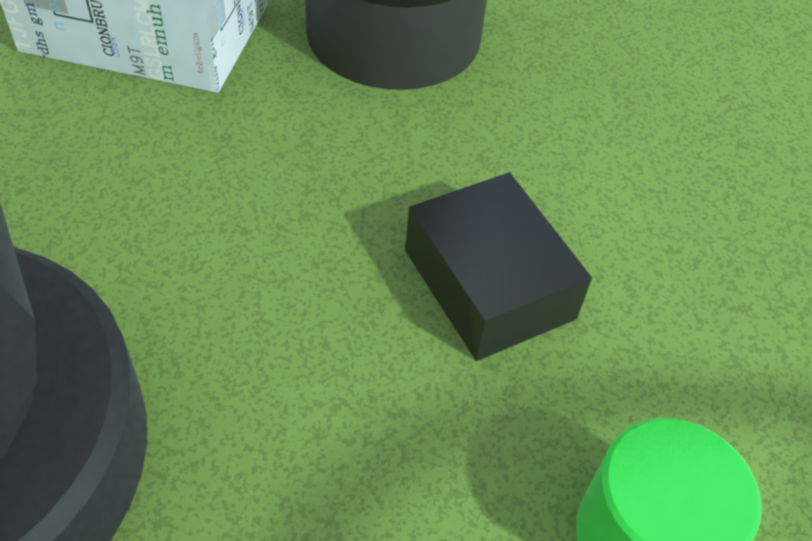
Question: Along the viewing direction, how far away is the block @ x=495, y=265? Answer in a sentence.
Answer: The block @ x=495, y=265 has a depth from the camera of 28.1 cm.

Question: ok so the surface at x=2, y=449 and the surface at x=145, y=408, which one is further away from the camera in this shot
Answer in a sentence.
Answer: When the surface at x=2, y=449 and the surface at x=145, y=408 are compared by camera distance, the farther is the surface at x=145, y=408.

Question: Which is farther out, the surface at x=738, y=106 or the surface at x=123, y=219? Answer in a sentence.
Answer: Given the surface at x=738, y=106 and the surface at x=123, y=219, the farther one from the lens is the surface at x=738, y=106.

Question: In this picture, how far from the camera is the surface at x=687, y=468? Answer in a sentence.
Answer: The surface at x=687, y=468 sits 22.9 cm from the camera.

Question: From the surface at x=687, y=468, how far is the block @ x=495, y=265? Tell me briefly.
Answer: Straight-line distance, the surface at x=687, y=468 to the block @ x=495, y=265: 8.6 cm.

